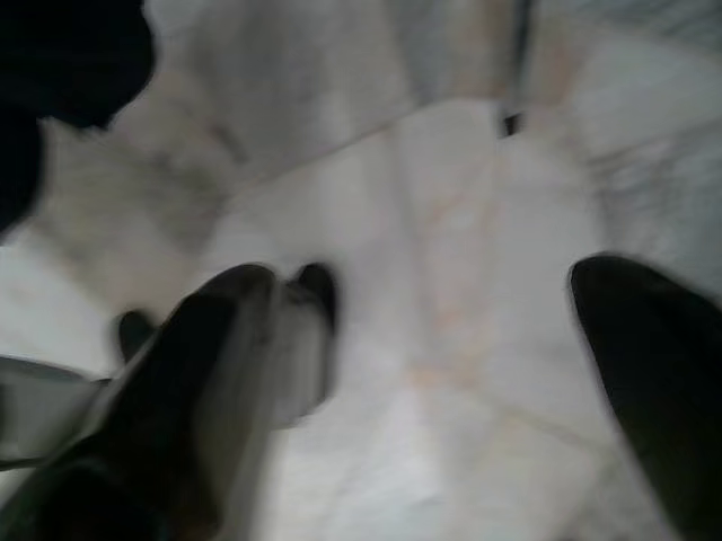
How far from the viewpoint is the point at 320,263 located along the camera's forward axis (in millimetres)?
601

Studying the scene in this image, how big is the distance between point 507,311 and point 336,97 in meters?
0.353

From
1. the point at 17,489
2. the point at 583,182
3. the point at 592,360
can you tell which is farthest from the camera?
the point at 583,182

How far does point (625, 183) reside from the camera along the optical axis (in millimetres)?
566

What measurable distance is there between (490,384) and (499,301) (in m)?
0.113

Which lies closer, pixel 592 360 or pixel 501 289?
pixel 592 360

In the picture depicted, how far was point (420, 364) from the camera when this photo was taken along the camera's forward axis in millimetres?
606

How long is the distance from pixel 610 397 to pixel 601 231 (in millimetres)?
558

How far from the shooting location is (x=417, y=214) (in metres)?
0.589

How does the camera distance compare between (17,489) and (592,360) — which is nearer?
(17,489)

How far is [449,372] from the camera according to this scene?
0.605m

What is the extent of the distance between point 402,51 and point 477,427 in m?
0.499

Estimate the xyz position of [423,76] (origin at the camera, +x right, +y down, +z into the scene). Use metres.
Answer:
(0.078, -0.231, 0.570)

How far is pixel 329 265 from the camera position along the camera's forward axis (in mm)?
602

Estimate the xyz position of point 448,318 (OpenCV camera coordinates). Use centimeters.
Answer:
(11.5, 7.5, 59.9)

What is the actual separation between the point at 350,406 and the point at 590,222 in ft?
1.288

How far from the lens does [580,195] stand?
1.871 ft

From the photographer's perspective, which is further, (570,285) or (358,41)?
(358,41)

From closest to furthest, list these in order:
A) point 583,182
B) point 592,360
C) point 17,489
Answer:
point 17,489 < point 592,360 < point 583,182

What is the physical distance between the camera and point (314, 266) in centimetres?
59.0

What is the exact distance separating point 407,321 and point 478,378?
0.397 ft

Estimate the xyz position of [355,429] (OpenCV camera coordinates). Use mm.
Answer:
(-7, 229, 617)

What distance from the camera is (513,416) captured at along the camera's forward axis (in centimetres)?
60.5
